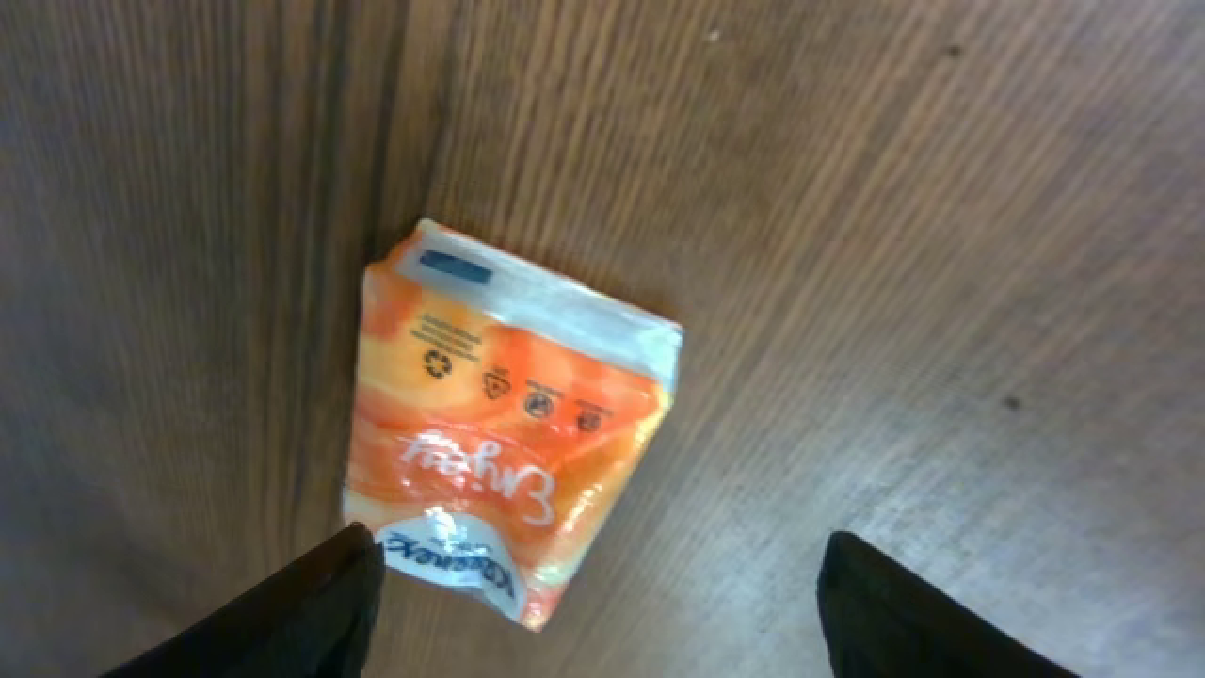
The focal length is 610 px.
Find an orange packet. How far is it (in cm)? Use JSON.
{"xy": [516, 370], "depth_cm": 10.5}
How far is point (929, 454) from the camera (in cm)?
12.3
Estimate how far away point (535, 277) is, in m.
0.111
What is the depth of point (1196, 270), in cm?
9.5
